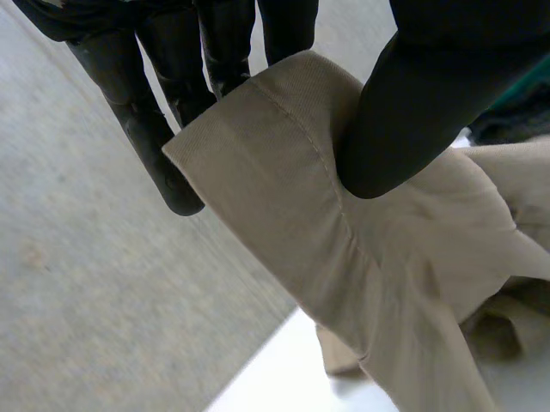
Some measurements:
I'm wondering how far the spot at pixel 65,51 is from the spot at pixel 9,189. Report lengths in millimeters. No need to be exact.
They're about 280 millimeters apart.
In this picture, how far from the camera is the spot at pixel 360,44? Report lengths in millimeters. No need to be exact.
Around 911 millimeters.
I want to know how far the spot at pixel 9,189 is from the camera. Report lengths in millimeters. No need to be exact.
Roughly 568 millimeters.
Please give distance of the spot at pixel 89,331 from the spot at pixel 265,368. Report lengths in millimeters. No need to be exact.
That's roughly 311 millimeters.
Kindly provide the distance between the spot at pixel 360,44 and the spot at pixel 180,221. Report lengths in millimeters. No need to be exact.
Estimated: 678 millimeters.
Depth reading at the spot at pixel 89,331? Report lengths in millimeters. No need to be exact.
Close to 575 millimeters.
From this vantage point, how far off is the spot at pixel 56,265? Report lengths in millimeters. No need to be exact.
The depth is 574 millimeters.
